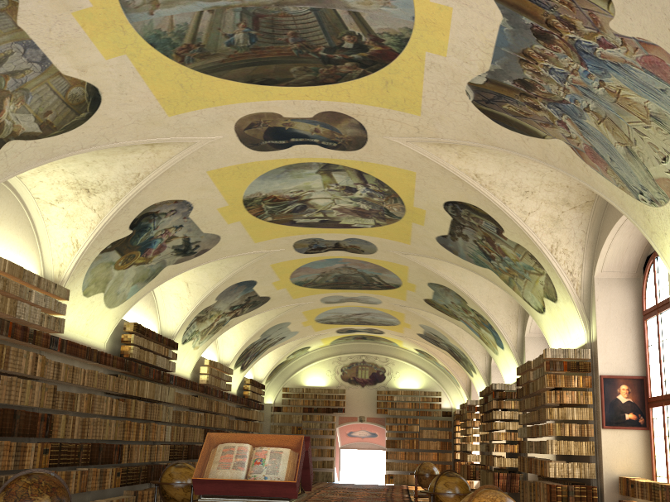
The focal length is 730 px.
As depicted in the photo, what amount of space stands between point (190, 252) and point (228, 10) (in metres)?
9.79

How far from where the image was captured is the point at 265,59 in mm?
11175

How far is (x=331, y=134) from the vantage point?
1368cm

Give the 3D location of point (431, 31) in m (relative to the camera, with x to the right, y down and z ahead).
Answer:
(1.26, -2.87, 9.69)

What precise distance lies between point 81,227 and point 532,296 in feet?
33.0

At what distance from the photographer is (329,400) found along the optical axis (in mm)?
38628

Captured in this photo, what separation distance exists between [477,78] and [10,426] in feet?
31.9

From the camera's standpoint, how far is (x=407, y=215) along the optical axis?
57.0 ft

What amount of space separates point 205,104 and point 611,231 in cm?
755

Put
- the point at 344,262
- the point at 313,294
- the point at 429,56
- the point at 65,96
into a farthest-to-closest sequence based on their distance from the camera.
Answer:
1. the point at 313,294
2. the point at 344,262
3. the point at 65,96
4. the point at 429,56

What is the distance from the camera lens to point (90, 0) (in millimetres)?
9332

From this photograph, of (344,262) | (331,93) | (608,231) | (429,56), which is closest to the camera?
(429,56)

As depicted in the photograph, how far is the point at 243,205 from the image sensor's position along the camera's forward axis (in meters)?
17.2

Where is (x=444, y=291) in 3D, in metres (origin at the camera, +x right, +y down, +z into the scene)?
(3.46, 1.29, 23.15)

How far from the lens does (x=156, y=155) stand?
1388 cm

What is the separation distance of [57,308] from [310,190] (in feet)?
19.5

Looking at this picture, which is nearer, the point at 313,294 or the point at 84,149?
the point at 84,149

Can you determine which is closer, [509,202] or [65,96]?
[65,96]

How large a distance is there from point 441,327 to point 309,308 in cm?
538

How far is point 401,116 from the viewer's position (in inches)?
487

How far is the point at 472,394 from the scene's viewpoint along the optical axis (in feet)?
121

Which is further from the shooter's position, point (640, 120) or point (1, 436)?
point (1, 436)

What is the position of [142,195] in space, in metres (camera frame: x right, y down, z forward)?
(-3.88, -1.12, 14.91)
